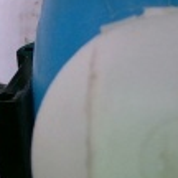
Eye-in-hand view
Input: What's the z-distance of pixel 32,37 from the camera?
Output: About 31.8 cm.
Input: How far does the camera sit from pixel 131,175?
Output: 5.5 cm, roughly.
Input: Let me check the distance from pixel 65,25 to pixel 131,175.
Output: Approximately 3.9 cm.
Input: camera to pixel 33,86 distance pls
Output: Its depth is about 8.8 cm.
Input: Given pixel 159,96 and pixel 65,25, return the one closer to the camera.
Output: The nearer one is pixel 159,96.
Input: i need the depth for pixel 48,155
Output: Somewhere near 6.5 cm.
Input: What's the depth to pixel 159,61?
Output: Its depth is about 6.0 cm.
